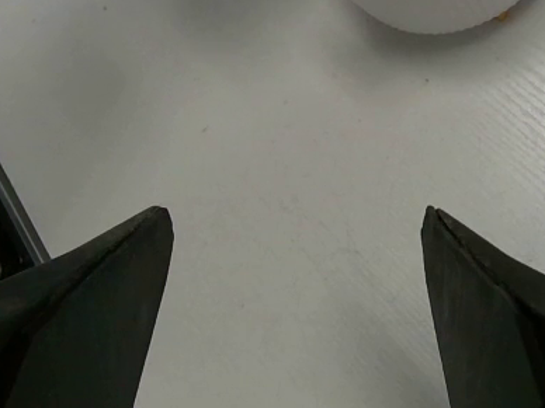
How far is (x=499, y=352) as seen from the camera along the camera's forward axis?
0.087m

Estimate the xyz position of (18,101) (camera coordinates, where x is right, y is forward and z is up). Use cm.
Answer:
(-27.5, 61.4, 11.3)

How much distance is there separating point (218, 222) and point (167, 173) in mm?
72

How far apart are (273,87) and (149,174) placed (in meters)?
0.139

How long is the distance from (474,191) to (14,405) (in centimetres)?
29.4

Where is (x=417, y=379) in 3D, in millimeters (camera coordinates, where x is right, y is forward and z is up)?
(88, 334, -105)

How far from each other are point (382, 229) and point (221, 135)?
160mm

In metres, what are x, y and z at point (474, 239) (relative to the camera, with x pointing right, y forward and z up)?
(0.044, 0.117, -0.008)

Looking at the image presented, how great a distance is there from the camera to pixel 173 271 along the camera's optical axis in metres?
0.456

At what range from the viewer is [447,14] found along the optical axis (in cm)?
29.4

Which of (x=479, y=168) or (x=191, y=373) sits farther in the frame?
(x=191, y=373)

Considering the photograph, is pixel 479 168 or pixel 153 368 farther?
pixel 153 368

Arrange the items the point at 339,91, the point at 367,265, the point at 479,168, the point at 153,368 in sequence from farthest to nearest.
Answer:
the point at 153,368
the point at 339,91
the point at 367,265
the point at 479,168

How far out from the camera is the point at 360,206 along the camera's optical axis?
36.7cm

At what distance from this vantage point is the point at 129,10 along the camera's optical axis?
52.9cm

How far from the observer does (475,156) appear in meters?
0.327

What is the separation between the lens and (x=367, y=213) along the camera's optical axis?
1.195 feet

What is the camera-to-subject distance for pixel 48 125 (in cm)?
57.7

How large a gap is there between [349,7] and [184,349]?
0.287 m

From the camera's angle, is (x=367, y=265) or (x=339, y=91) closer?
(x=367, y=265)

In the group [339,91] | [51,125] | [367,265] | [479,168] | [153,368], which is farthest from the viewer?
[51,125]

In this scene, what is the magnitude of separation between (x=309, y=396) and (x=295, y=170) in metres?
0.154

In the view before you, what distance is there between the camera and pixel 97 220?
51.6cm
